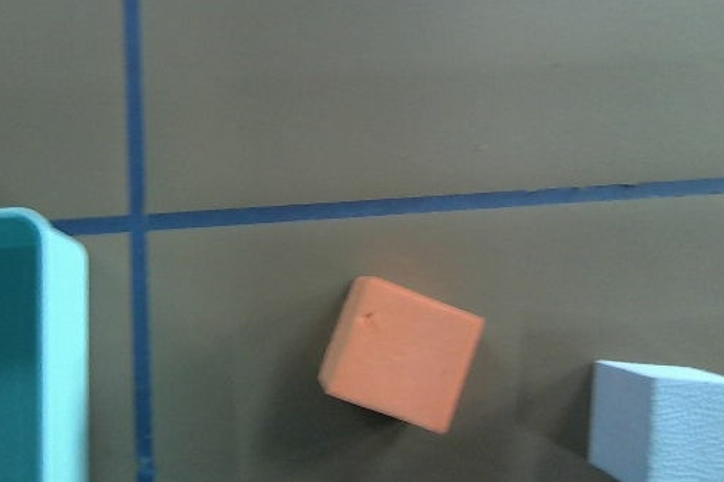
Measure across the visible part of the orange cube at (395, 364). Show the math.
Physical span ≈ 6.1 cm
Endpoints: (379, 411), (420, 295)
Span in pixels = sqrt((420 - 379)^2 + (411 - 295)^2) = 123 px
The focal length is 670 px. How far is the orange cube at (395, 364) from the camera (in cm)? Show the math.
Distance = focal length * physical span / span in pixels = 670 * 6.1 / 123 = 33.2 cm
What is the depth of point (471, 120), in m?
0.41
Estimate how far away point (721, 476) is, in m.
0.34
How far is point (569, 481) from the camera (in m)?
0.40
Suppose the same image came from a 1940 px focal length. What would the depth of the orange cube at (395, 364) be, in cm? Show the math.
Distance = focal length * physical span / span in pixels = 1940 * 6.1 / 123 = 96.2 cm
